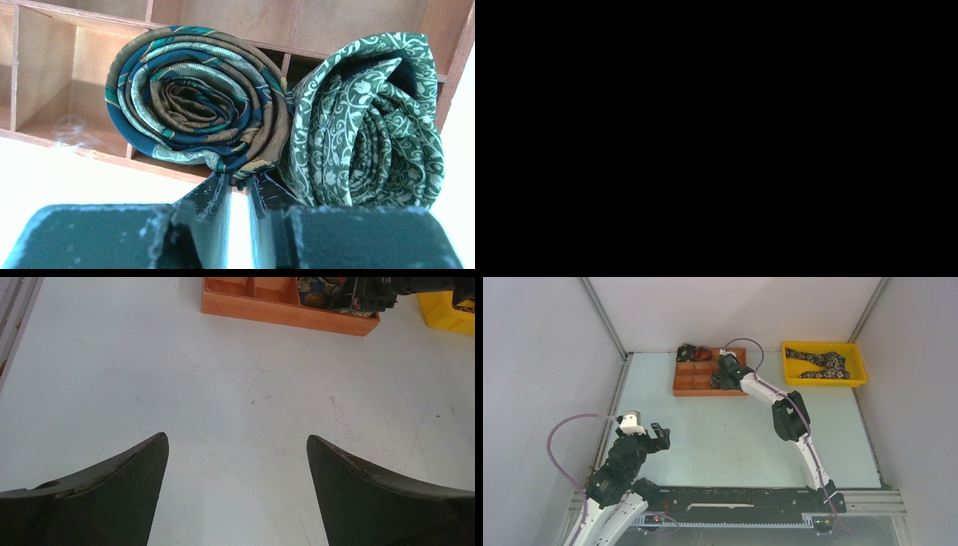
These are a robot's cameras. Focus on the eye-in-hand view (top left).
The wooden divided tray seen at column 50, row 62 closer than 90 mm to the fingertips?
no
